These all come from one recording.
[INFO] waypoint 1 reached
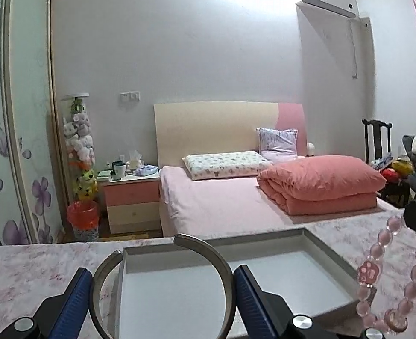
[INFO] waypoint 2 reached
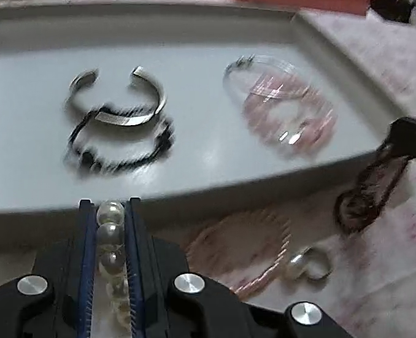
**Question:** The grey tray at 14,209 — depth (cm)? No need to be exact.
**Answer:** 15 centimetres.

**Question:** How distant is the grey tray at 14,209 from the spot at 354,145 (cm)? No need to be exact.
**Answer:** 26 centimetres.

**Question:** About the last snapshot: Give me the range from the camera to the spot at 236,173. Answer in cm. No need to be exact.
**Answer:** 24 centimetres.

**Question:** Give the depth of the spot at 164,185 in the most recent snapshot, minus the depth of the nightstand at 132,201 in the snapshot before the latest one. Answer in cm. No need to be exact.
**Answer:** -177 centimetres.

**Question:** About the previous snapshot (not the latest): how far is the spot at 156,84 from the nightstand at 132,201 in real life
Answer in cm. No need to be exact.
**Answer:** 104 centimetres.

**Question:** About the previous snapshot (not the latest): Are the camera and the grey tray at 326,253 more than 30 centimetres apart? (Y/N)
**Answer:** Y.

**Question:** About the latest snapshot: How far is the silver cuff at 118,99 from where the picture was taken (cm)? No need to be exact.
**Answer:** 26 centimetres.

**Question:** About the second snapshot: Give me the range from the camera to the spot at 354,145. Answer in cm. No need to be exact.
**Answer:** 30 centimetres.

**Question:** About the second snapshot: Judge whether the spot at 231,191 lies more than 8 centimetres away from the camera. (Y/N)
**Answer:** Y.

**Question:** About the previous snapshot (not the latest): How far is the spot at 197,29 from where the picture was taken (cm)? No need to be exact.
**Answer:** 219 centimetres.

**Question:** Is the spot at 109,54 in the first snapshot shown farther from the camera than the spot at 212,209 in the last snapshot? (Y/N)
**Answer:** Y.

